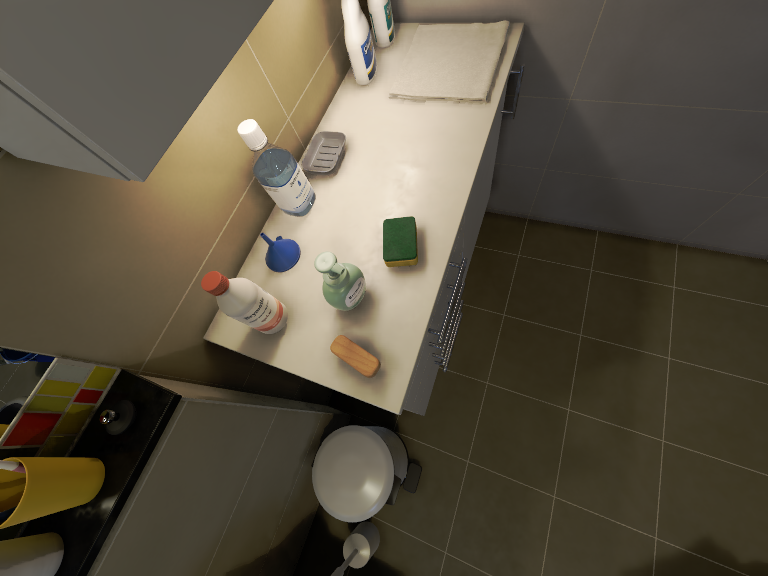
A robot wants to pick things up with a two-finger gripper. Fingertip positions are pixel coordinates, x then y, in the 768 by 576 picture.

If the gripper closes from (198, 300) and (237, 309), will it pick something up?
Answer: No

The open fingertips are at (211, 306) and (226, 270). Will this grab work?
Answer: Yes

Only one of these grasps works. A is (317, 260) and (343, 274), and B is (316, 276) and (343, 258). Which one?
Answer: B

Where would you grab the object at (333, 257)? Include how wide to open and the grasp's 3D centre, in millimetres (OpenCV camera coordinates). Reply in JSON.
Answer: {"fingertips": [[319, 282], [348, 263]], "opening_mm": 57, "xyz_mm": [-82, -24, 529]}

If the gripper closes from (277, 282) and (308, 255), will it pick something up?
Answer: No

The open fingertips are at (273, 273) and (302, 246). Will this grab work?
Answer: No

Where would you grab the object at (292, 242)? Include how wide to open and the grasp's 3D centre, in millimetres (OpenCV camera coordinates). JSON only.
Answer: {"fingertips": [[255, 258], [289, 232]], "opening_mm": 85, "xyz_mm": [-223, -85, 652]}

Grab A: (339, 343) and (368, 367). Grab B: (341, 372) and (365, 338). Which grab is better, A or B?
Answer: B

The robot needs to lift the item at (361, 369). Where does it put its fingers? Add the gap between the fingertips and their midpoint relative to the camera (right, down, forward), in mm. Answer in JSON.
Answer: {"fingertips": [[348, 371], [367, 345]], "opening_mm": 57, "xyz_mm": [-46, 125, 579]}

